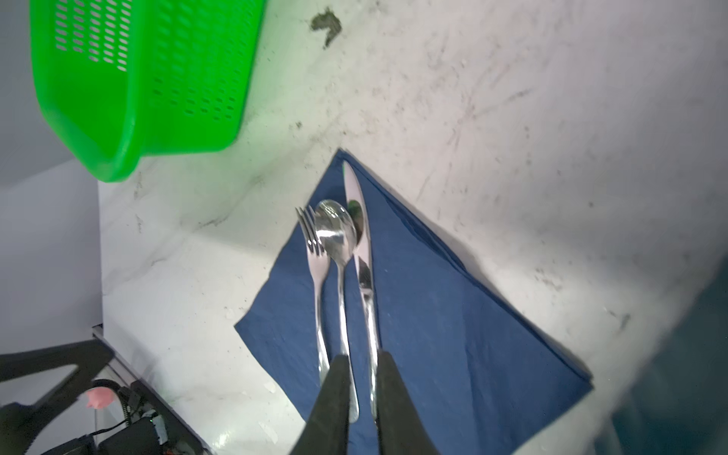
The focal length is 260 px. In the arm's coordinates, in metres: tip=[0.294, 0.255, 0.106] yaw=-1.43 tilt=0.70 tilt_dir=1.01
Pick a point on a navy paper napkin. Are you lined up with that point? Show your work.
Navy paper napkin: pixel (489, 381)
Spot straight below the gripper: (427, 298)
Offset right in the image ≈ 0.037 m
Offset up in the image ≈ -0.041 m
Image right, in the arm's axes = (cos(yaw), sin(yaw)) = (cos(-1.43), sin(-1.43)) = (0.140, -0.990)
Image up, in the arm's axes = (-sin(yaw), cos(yaw)) = (0.990, 0.140)
Move = offset right · image right + offset up · image up = 0.037 · (0.140, -0.990) + (-0.041) · (0.990, 0.140) = (-0.035, -0.042) m
Target = tip + move = (0.294, 0.255) + (-0.035, -0.042) = (0.259, 0.213) m
Length of the move = √((-0.035)² + (-0.042)²) = 0.055 m
Lined up (within 0.02 m)? 0.055 ≥ 0.02, so no
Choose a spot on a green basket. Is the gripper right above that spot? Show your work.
Green basket: pixel (142, 67)
Spot straight below the gripper: (427, 298)
Offset right in the image ≈ -0.145 m
Offset up in the image ≈ 0.135 m
Image right, in the arm's axes = (cos(yaw), sin(yaw)) = (cos(-1.43), sin(-1.43)) = (0.140, -0.990)
Image up, in the arm's axes = (-sin(yaw), cos(yaw)) = (0.990, 0.140)
Move = offset right · image right + offset up · image up = -0.145 · (0.140, -0.990) + 0.135 · (0.990, 0.140) = (0.113, 0.162) m
Target = tip + move = (0.294, 0.255) + (0.113, 0.162) = (0.407, 0.417) m
Length of the move = √(0.113² + 0.162²) = 0.198 m
Lined up (within 0.02 m)? 0.198 ≥ 0.02, so no
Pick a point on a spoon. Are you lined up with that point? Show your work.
Spoon: pixel (334, 225)
Spot straight below the gripper: (427, 298)
Offset right in the image ≈ -0.066 m
Offset up in the image ≈ 0.044 m
Image right, in the arm's axes = (cos(yaw), sin(yaw)) = (cos(-1.43), sin(-1.43)) = (0.140, -0.990)
Image up, in the arm's axes = (-sin(yaw), cos(yaw)) = (0.990, 0.140)
Move = offset right · image right + offset up · image up = -0.066 · (0.140, -0.990) + 0.044 · (0.990, 0.140) = (0.034, 0.072) m
Target = tip + move = (0.294, 0.255) + (0.034, 0.072) = (0.328, 0.327) m
Length of the move = √(0.034² + 0.072²) = 0.080 m
Lined up (within 0.02 m)? 0.080 ≥ 0.02, so no
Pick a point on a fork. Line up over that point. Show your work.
Fork: pixel (319, 261)
Spot straight below the gripper: (427, 298)
Offset right in the image ≈ -0.091 m
Offset up in the image ≈ 0.014 m
Image right, in the arm's axes = (cos(yaw), sin(yaw)) = (cos(-1.43), sin(-1.43)) = (0.140, -0.990)
Image up, in the arm's axes = (-sin(yaw), cos(yaw)) = (0.990, 0.140)
Move = offset right · image right + offset up · image up = -0.091 · (0.140, -0.990) + 0.014 · (0.990, 0.140) = (0.001, 0.092) m
Target = tip + move = (0.294, 0.255) + (0.001, 0.092) = (0.295, 0.347) m
Length of the move = √(0.001² + 0.092²) = 0.092 m
Lined up before the move (within 0.02 m)? 0.092 ≥ 0.02, so no
